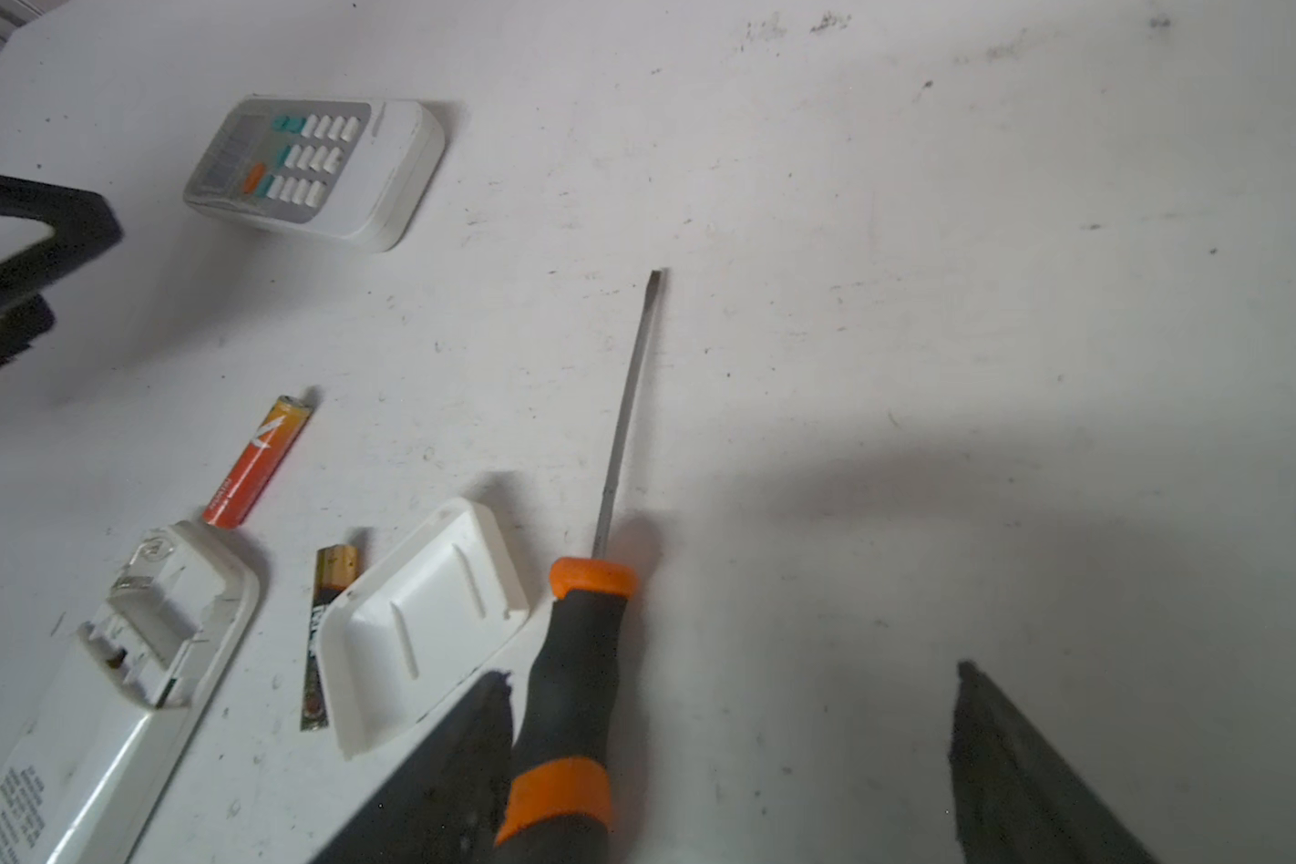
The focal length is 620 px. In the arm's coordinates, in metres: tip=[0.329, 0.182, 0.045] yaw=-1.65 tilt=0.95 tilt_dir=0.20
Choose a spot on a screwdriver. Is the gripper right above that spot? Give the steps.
Screwdriver: pixel (550, 844)
Spot straight below the gripper: (791, 689)
Gap right in the image ≈ -0.042 m
Gap up in the image ≈ -0.023 m
Image right, in the arm's axes = (cos(yaw), sin(yaw)) = (cos(-1.65), sin(-1.65)) = (-0.079, -0.997)
Image up, in the arm's axes = (-sin(yaw), cos(yaw)) = (0.997, -0.079)
Move = gap right · image right + gap up · image up = -0.042 · (-0.079, -0.997) + (-0.023) · (0.997, -0.079) = (-0.020, 0.044) m
Goal = tip + move = (0.329, 0.182) + (-0.020, 0.044) = (0.309, 0.226) m
Length of the move = √((-0.020)² + 0.044²) = 0.048 m
Lined up (within 0.02 m)? 0.048 ≥ 0.02, so no
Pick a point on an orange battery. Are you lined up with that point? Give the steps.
Orange battery: pixel (235, 498)
Spot straight below the gripper: (791, 689)
Gap right in the image ≈ -0.183 m
Gap up in the image ≈ 0.051 m
Image right, in the arm's axes = (cos(yaw), sin(yaw)) = (cos(-1.65), sin(-1.65)) = (-0.079, -0.997)
Image up, in the arm's axes = (-sin(yaw), cos(yaw)) = (0.997, -0.079)
Move = gap right · image right + gap up · image up = -0.183 · (-0.079, -0.997) + 0.051 · (0.997, -0.079) = (0.065, 0.178) m
Goal = tip + move = (0.329, 0.182) + (0.065, 0.178) = (0.394, 0.360) m
Length of the move = √(0.065² + 0.178²) = 0.189 m
Lined up (within 0.02 m)? 0.189 ≥ 0.02, so no
